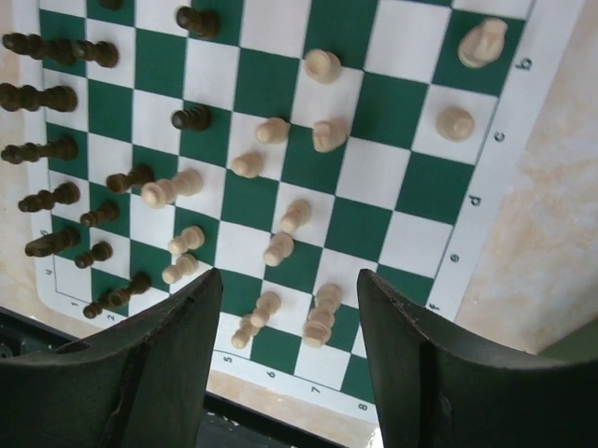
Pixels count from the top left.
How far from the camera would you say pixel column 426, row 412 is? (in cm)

About 7.2 cm.

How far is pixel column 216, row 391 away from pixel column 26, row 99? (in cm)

Looks like 25.6 cm.

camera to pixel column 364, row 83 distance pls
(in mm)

About 207 mm from the camera.

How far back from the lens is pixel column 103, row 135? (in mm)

The depth is 259 mm.

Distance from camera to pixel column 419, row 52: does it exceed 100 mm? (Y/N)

Y.

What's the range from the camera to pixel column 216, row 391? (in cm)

Close to 31.3 cm.

